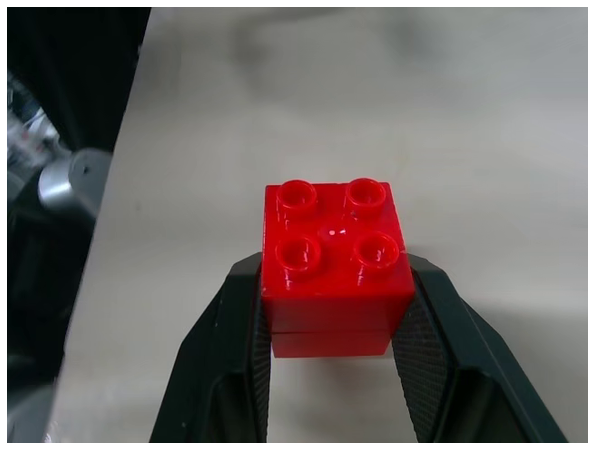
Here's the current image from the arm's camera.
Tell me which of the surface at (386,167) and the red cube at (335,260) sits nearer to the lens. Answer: the red cube at (335,260)
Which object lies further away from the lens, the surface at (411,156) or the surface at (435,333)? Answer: the surface at (411,156)
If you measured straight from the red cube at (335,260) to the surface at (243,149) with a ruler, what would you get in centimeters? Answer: 9.8 cm
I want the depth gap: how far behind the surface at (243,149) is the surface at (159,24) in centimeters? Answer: 6.9 cm
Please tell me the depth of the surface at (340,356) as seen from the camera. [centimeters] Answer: 8.7 cm
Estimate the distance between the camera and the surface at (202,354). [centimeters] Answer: 6.2 cm
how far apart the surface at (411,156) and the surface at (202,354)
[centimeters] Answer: 11.8 cm
